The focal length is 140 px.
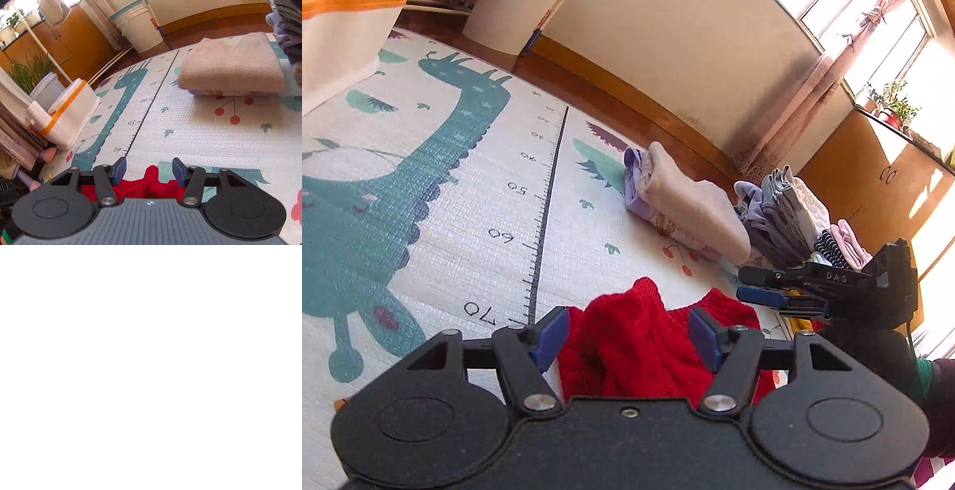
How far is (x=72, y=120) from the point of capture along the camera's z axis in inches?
24.65

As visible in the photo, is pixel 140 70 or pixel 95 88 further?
pixel 95 88

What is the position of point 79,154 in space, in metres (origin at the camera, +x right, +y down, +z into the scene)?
(-0.282, 0.112, 0.510)

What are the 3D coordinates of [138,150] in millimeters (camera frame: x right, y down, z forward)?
(-27, 60, 350)

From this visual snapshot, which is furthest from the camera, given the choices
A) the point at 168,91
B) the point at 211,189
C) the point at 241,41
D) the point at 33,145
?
the point at 33,145

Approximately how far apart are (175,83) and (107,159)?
0.33 m

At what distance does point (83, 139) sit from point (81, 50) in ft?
3.90

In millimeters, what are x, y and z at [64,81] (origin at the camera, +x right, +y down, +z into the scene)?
(-763, -405, 1047)

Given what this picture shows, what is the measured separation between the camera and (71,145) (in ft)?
1.98

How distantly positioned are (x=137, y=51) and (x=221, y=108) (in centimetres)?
115.0

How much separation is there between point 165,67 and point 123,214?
0.64 metres

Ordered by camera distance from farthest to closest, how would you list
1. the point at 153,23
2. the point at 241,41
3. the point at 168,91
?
1. the point at 153,23
2. the point at 168,91
3. the point at 241,41

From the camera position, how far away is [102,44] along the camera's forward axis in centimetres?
143.6

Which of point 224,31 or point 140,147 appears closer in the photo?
point 140,147

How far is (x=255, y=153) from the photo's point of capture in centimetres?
18.8

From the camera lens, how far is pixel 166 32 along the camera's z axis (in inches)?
45.75

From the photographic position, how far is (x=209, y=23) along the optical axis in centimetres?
82.2

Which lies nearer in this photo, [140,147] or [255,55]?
[255,55]

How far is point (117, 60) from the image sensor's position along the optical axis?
133.1 centimetres

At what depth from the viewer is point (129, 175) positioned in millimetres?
314

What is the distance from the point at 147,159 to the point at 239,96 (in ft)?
0.87

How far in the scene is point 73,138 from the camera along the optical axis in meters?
0.62

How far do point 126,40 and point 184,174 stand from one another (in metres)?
1.52
